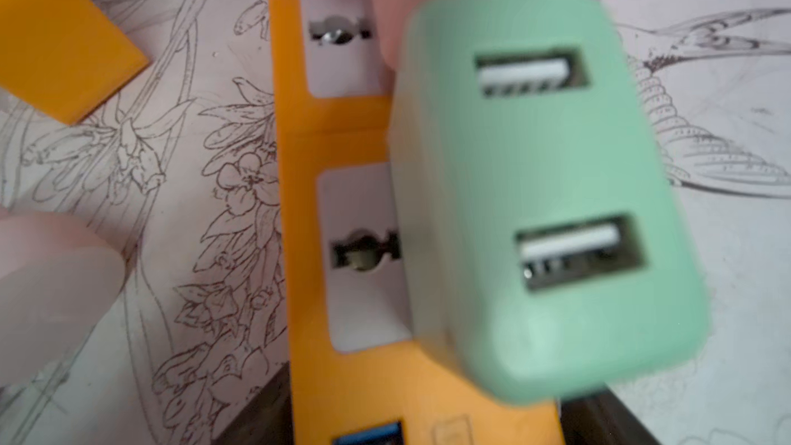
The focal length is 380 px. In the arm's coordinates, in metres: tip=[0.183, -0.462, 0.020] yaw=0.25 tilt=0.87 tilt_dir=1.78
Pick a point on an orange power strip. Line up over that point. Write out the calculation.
Orange power strip: pixel (406, 440)
Spot straight below the gripper: (439, 381)
Error right in the picture ≈ -0.008 m
Error up in the picture ≈ -0.005 m
Picture right, in the arm's axes = (cos(yaw), sin(yaw)) = (cos(0.25), sin(0.25)) = (0.969, 0.247)
Picture up, in the arm's axes = (-sin(yaw), cos(yaw)) = (-0.247, 0.969)
Move = error right × picture right + error up × picture up = -0.008 × (0.969, 0.247) + (-0.005) × (-0.247, 0.969) = (-0.007, -0.007) m
Target = tip + move = (0.183, -0.462) + (-0.007, -0.007) = (0.176, -0.469) m
Distance to move = √((-0.007)² + (-0.007)²) = 0.010 m
Lined up before the move (within 0.02 m)? 0.010 < 0.02, so yes
